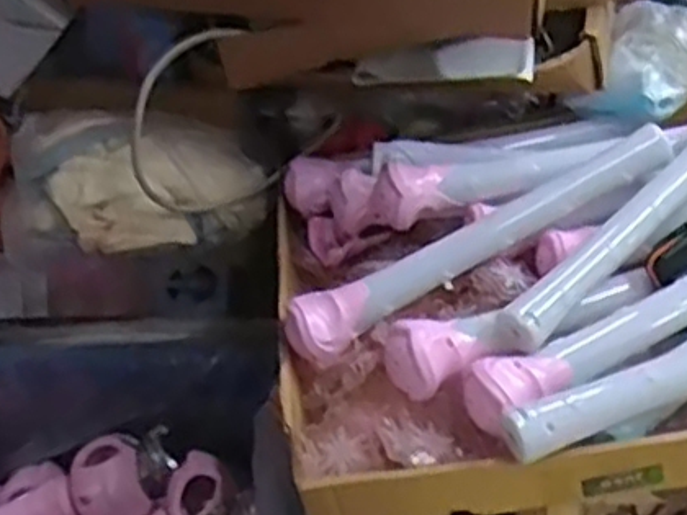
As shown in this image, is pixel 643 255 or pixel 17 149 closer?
pixel 643 255

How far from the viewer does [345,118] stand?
0.940 meters

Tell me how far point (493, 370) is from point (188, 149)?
37.5 centimetres

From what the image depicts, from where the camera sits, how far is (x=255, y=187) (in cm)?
86.9

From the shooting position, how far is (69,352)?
3.119 feet

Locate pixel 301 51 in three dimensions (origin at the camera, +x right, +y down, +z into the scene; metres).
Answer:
(-0.034, -0.167, 0.780)

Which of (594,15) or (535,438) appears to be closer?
(535,438)

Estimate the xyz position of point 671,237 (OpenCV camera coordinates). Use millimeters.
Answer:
(229, -14, 687)

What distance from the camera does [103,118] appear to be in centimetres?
85.2

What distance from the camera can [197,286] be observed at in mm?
994

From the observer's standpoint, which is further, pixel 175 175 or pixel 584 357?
pixel 175 175

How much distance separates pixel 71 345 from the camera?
0.953 metres

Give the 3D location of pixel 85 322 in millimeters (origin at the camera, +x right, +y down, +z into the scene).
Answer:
(-263, 67, 974)

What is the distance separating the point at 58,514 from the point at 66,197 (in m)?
0.312

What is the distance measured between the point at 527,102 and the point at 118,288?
460mm

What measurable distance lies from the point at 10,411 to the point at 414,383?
50.2 cm

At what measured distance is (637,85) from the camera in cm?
80.6

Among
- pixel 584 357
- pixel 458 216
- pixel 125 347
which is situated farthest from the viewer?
pixel 125 347

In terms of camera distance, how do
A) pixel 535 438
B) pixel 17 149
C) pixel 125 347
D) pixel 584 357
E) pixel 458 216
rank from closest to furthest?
pixel 535 438 < pixel 584 357 < pixel 458 216 < pixel 17 149 < pixel 125 347

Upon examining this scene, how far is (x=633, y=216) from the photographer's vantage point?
0.685m

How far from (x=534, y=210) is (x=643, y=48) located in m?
0.198

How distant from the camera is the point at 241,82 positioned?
31.13 inches

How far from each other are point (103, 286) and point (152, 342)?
0.274 ft
